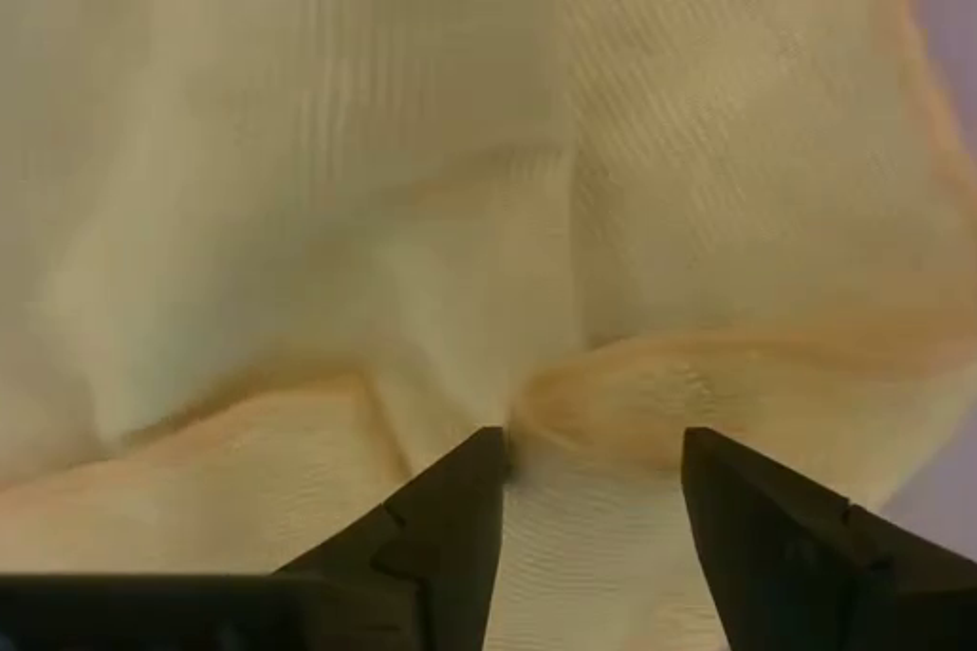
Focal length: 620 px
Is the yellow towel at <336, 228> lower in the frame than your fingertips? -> No.
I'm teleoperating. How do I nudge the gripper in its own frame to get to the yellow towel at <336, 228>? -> You'd move 1.9 inches left, 1.4 inches up and 0.8 inches forward.
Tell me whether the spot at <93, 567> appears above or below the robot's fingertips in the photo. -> In the photo, the spot at <93, 567> is below the robot's fingertips.
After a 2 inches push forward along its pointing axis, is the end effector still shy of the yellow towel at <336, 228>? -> no
